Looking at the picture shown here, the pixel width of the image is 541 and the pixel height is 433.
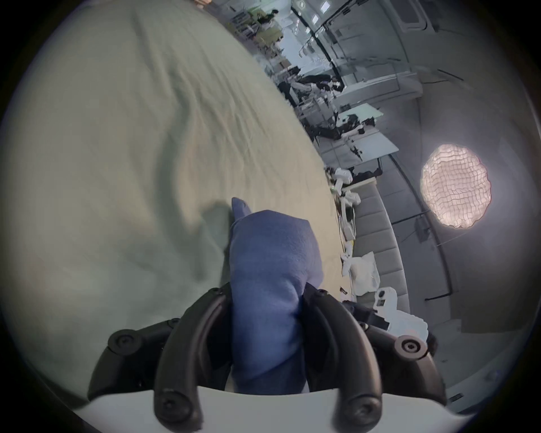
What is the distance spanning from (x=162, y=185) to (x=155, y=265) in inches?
2.63

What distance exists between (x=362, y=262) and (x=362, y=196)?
610 mm

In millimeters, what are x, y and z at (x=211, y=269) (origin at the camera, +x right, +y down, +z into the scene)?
(-56, 49, 137)

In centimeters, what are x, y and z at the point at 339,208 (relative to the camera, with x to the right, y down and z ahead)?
(45.4, -5.8, 100.1)

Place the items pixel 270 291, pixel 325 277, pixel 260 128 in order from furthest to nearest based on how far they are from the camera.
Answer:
pixel 325 277, pixel 260 128, pixel 270 291

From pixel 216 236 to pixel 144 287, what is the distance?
86 millimetres

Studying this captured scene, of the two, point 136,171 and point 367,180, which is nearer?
point 136,171

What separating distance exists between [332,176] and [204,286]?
1147 mm

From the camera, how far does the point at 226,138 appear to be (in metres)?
0.210

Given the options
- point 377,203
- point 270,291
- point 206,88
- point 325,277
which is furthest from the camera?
point 377,203

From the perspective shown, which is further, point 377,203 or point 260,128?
point 377,203

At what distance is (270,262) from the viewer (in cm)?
9.8

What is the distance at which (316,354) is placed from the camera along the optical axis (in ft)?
0.201

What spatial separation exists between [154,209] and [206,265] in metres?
0.067

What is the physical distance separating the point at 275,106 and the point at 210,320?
0.655 metres

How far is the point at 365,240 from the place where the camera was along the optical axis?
1.036 meters

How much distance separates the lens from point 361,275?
0.836m

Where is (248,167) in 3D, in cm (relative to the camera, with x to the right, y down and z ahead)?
(-3.6, -7.9, 24.1)

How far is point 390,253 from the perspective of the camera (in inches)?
34.67

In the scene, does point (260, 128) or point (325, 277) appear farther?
point (325, 277)

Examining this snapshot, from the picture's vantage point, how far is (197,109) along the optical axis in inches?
6.67

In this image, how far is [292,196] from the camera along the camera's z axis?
1.199ft

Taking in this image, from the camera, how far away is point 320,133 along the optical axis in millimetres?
2500
